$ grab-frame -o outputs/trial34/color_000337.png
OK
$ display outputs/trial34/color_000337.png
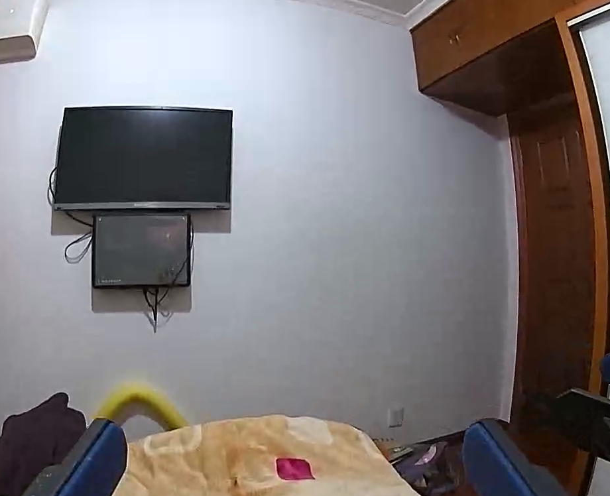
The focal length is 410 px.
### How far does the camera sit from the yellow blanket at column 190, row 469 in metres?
0.80 m

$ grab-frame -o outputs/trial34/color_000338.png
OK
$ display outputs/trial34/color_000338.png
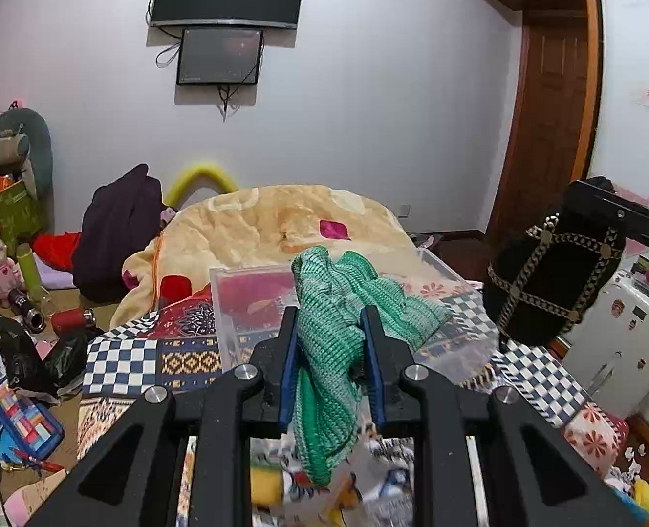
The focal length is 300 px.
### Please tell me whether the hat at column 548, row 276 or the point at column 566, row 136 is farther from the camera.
the point at column 566, row 136

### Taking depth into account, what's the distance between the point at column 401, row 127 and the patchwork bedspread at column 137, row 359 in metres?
1.81 m

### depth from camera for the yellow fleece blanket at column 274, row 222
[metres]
0.80 m

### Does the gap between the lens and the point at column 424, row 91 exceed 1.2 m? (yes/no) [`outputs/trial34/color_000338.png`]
yes

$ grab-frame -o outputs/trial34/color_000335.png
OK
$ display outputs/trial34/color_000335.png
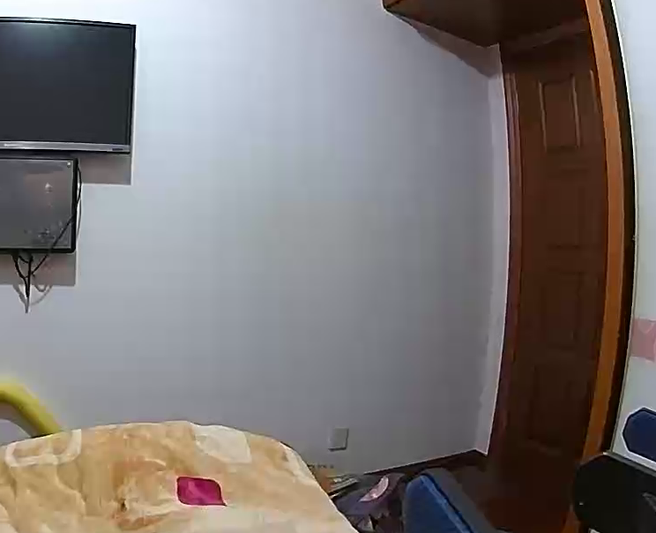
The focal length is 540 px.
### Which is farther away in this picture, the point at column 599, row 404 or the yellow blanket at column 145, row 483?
the point at column 599, row 404

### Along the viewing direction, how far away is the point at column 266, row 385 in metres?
1.92 m

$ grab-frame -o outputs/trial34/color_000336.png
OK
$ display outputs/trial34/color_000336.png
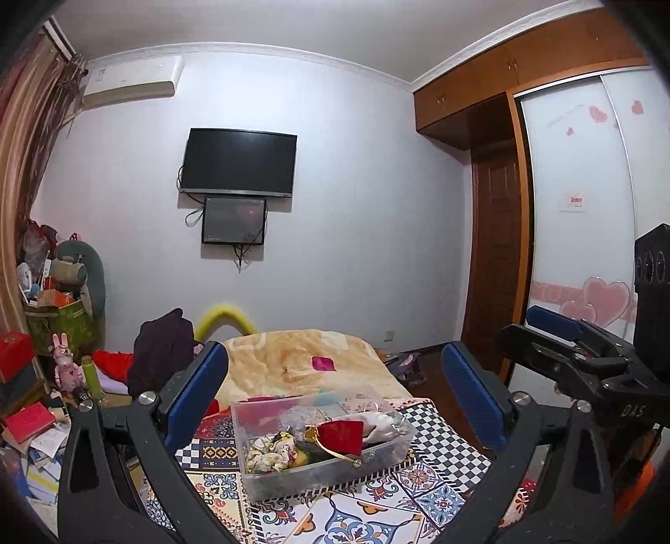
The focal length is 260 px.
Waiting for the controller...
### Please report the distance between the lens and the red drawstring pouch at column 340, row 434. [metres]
0.30 m

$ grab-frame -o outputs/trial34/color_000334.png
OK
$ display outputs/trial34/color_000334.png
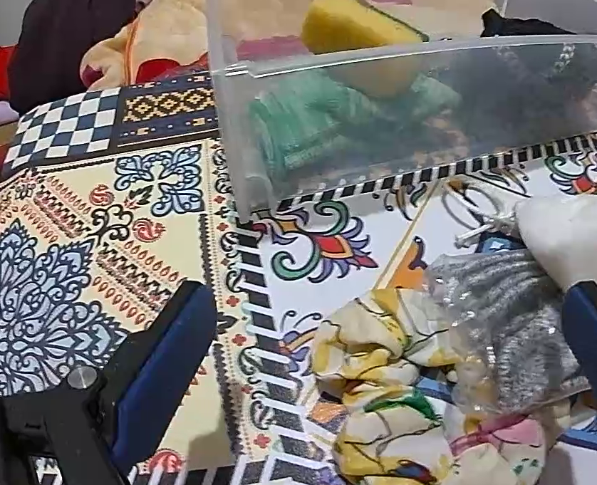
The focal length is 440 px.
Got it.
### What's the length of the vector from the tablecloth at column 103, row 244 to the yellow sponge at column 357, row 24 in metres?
0.16 m

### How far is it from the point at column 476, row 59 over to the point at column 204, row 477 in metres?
0.19 m

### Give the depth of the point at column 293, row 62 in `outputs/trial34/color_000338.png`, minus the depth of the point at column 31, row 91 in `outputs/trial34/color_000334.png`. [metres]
0.61 m

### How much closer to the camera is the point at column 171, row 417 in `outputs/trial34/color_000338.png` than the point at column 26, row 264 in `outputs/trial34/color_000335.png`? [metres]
1.40 m

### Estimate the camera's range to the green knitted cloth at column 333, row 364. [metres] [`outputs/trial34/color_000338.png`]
0.10 m

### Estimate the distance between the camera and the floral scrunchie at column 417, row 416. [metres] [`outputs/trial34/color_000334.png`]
0.12 m

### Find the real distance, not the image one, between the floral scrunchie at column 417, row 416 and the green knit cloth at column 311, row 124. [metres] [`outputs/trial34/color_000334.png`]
0.11 m

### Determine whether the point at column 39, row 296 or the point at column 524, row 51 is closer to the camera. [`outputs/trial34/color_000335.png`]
the point at column 39, row 296

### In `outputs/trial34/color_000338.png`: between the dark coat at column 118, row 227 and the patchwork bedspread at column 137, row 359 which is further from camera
the dark coat

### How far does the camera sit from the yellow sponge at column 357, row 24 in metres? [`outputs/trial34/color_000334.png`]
0.19 m

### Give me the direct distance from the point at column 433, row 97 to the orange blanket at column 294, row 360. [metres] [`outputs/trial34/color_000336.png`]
2.22 m

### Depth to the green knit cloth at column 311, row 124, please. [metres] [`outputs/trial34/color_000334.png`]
0.17 m

